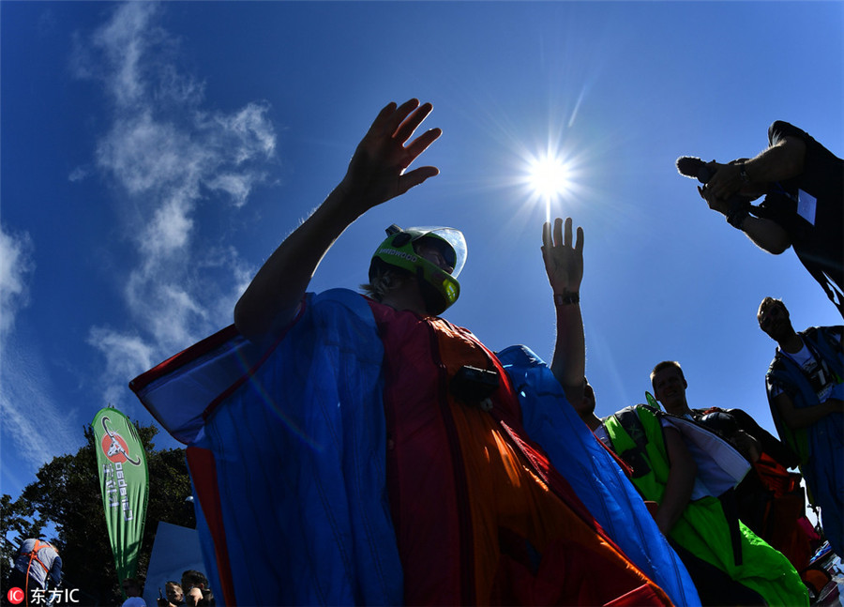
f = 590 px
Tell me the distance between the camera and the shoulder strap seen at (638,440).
8.2 feet.
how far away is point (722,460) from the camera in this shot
7.5 feet.
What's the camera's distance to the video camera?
6.5 feet.
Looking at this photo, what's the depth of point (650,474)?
7.7 feet.
